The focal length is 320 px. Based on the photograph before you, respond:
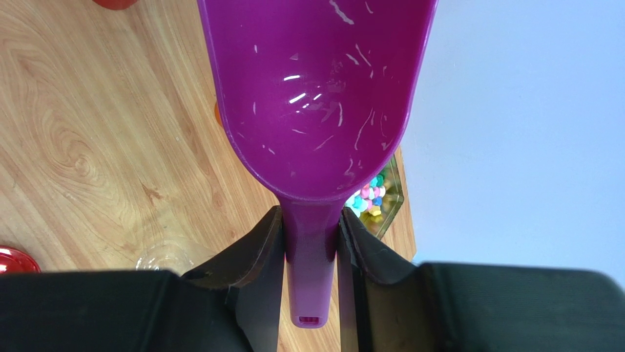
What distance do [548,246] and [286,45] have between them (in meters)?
0.730

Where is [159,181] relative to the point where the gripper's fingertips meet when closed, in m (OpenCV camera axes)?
(-0.147, -0.011, 0.161)

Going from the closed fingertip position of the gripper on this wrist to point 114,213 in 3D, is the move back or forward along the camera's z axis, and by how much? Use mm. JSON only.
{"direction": "forward", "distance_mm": 133}

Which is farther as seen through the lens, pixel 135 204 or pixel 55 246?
pixel 135 204

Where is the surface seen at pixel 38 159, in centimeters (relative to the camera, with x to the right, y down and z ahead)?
(-20.7, -1.2, 23.9)

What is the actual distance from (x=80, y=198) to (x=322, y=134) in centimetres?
25.6

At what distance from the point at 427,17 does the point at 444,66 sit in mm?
546

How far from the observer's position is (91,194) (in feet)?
0.877

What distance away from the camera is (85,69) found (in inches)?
10.06

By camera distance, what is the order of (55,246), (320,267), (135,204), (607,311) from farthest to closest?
(135,204) > (55,246) > (320,267) > (607,311)

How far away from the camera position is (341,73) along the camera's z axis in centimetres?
9.2

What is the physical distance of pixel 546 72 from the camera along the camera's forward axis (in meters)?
0.475

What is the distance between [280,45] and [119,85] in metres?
0.250

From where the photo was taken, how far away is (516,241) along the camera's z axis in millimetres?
645

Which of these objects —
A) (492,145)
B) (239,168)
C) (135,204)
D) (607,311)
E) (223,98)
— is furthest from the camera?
(492,145)

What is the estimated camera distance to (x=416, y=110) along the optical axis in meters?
0.632

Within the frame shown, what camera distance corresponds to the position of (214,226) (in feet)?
1.190

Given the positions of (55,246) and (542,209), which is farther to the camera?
(542,209)

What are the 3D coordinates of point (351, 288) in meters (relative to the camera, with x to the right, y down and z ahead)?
(0.009, 0.023, 0.065)

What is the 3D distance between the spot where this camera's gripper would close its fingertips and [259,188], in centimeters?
26.5

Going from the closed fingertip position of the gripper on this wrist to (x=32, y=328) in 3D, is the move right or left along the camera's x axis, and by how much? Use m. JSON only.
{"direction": "left", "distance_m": 0.026}

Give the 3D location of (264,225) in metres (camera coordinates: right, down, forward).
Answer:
(-0.016, 0.018, 0.113)

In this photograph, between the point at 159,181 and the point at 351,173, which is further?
the point at 159,181

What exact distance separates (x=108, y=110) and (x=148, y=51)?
0.067m

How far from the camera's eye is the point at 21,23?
22.5 centimetres

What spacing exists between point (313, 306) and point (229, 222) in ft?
0.813

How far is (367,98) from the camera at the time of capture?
0.096m
